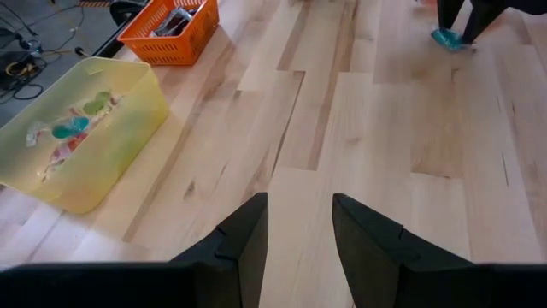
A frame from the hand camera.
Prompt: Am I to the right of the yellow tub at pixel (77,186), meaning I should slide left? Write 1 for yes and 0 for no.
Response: 1

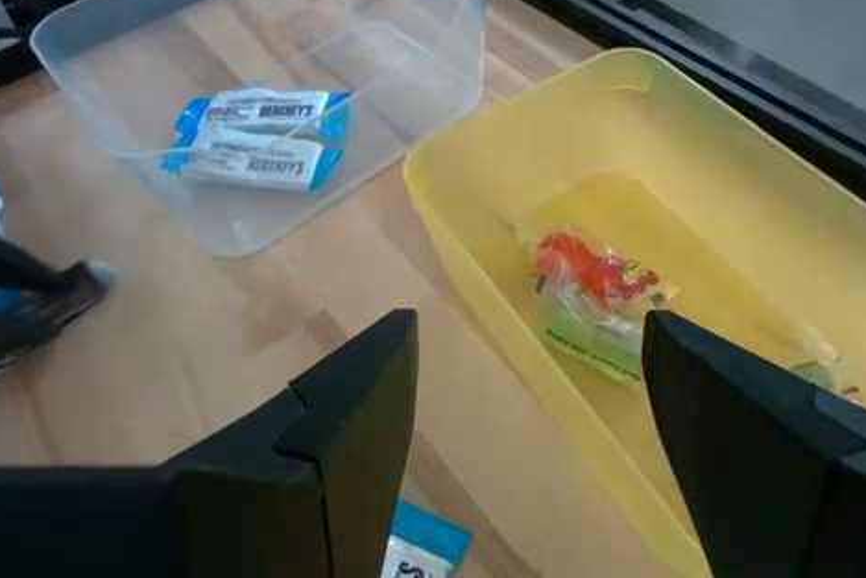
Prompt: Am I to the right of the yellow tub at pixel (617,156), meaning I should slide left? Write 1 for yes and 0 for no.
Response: 0

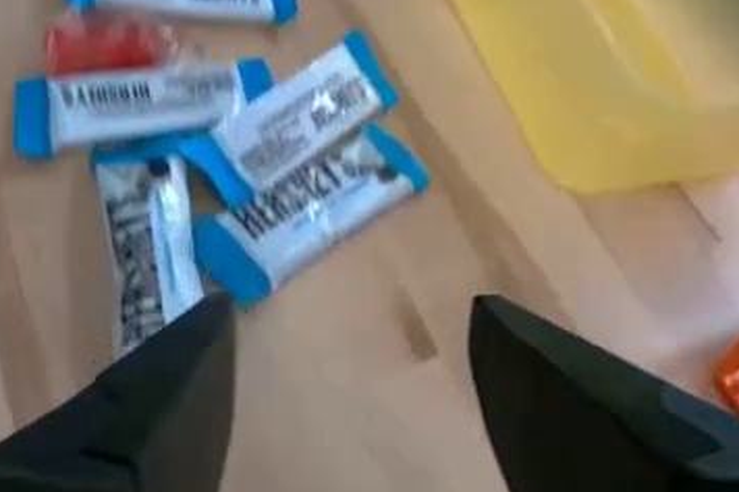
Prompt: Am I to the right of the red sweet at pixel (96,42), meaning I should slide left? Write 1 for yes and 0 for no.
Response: 1

